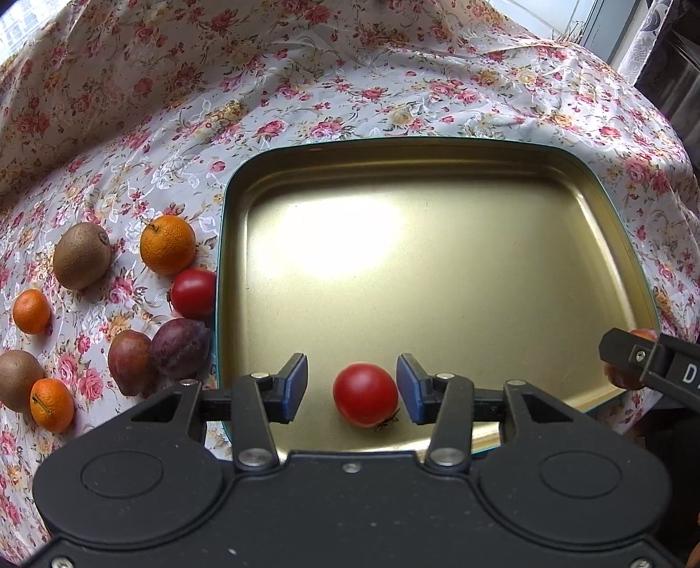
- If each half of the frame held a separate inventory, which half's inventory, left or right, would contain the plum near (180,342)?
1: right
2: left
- 2
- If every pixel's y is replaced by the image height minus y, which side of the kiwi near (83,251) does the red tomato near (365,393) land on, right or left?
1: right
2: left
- 1
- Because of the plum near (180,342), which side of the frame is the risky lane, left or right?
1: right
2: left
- 2
